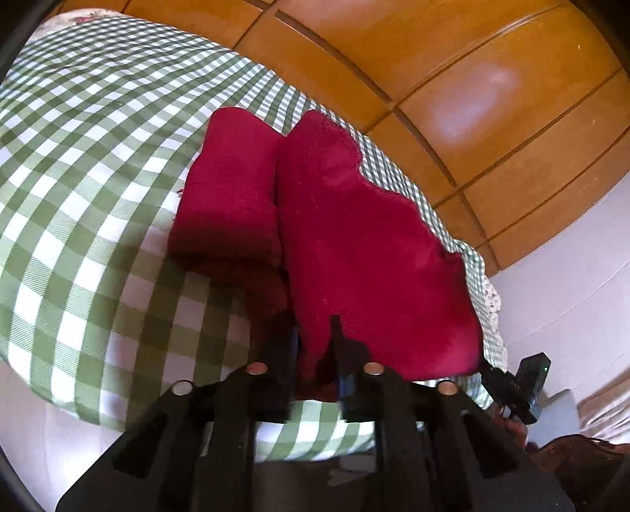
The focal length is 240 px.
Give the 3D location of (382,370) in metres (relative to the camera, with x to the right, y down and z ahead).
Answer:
(0.023, 0.036, 0.074)

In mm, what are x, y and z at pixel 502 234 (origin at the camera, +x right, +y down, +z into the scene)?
(847, -130, 846)

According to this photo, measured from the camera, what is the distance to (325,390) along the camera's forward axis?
0.10 metres

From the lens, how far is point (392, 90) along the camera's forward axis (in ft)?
1.52

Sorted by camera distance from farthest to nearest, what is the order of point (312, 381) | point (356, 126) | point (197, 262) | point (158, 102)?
point (356, 126) → point (158, 102) → point (197, 262) → point (312, 381)

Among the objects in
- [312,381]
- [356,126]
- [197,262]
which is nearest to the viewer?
[312,381]

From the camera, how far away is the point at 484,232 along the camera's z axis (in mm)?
853

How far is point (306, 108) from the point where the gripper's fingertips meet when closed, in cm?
44.8

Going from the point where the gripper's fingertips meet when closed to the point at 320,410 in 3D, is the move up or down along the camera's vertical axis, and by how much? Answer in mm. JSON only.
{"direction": "down", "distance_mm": 62}

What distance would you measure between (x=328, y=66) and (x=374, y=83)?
11.9 cm

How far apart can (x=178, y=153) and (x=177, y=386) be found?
0.573 feet

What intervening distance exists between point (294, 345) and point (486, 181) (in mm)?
883

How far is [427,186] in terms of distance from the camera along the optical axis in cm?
70.1

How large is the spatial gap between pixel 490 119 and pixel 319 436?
805mm

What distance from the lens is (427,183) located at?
0.69 metres

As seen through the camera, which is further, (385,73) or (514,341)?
(514,341)

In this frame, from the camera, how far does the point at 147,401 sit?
7.8 centimetres

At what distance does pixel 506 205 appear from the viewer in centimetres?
71.8

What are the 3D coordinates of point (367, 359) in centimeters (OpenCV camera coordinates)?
(1.9, 3.6, 8.3)

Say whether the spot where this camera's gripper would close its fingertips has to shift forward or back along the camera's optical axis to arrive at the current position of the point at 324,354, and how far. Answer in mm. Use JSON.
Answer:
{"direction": "back", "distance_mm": 30}

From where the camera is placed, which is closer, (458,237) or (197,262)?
(197,262)

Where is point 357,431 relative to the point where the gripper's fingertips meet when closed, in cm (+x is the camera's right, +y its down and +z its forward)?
(3.2, 9.2, 1.8)

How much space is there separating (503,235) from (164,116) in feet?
3.99

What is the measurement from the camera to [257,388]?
2.70 inches

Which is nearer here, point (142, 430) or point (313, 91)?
point (142, 430)

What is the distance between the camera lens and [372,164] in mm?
501

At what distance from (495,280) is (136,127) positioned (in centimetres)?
153.4
